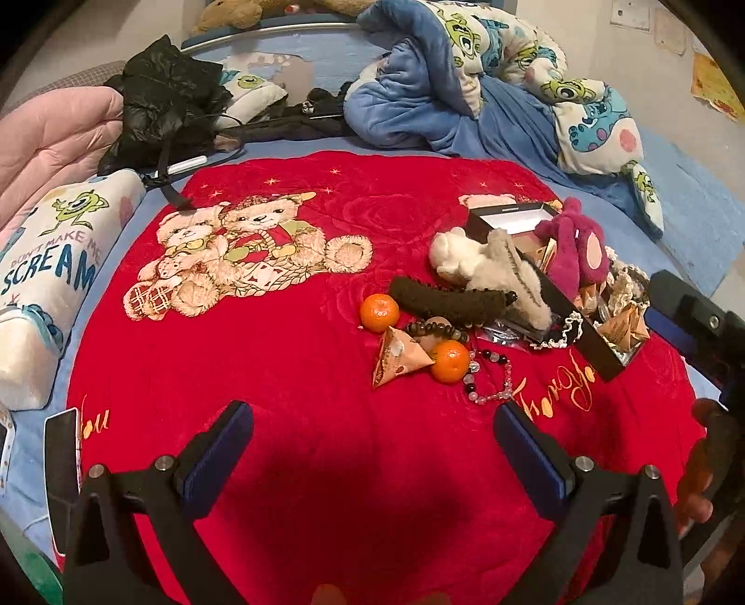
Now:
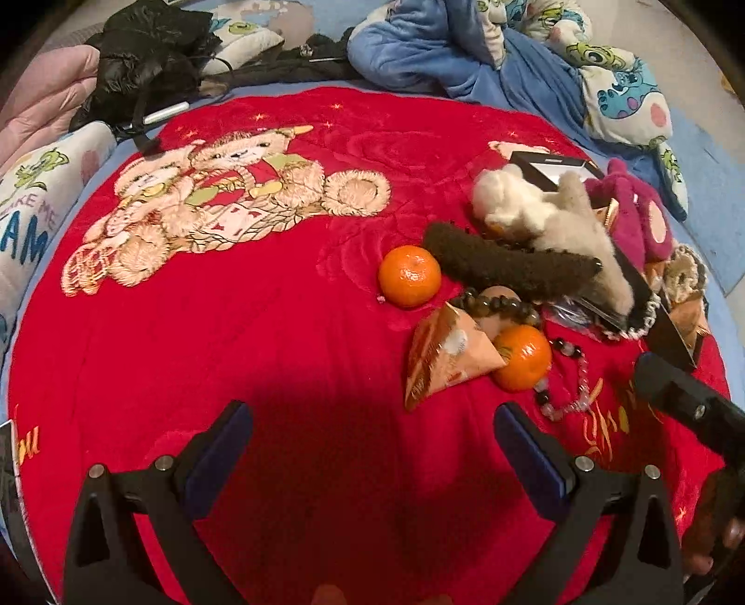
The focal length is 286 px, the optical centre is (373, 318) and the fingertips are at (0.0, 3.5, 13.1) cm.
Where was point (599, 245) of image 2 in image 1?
[515, 282]
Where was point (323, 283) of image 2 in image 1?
[324, 318]
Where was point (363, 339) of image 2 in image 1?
[349, 352]
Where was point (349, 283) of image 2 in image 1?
[340, 318]
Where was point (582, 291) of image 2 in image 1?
[506, 316]
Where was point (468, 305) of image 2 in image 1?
[411, 328]
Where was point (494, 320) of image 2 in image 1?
[430, 338]
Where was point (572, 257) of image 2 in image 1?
[490, 293]
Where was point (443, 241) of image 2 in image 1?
[400, 289]
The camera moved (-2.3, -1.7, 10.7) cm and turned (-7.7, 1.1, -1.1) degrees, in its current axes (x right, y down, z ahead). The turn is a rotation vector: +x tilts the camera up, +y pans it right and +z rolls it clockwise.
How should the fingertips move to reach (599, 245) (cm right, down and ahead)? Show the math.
In image 1: (515, 282)
Lens distortion: too large to triangulate
Depth by eye ≈ 15.8 cm
Right of the camera ≈ 16.8 cm
Down from the camera ≈ -5.4 cm
From the fingertips = (right, down, depth) - fingertips = (16.8, -5.4, 15.8) - (0.0, 3.5, 13.1) = (16.8, -8.9, 2.7) cm
Between the fingers? no
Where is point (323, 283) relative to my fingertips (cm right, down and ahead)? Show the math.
In image 1: (324, 318)
Lens distortion: small
With the camera's turn undone = (324, 318) rotated by (7.7, -1.1, 1.1) degrees = (318, 278)
Disparity in x = 318 - 323 = -5 px, too small to triangulate
Depth by eye ≈ 17.9 cm
Right of the camera = (x - centre x) × depth / focal length = (323 - 373) × 17.9 / 286 = -3.1 cm
Down from the camera = (y - centre y) × depth / focal length = (283 - 318) × 17.9 / 286 = -2.2 cm
From the fingertips = (right, down, depth) - fingertips = (-3.1, -2.2, 17.9) - (0.0, 3.5, 13.1) = (-3.1, -5.7, 4.8) cm
Between the fingers? no
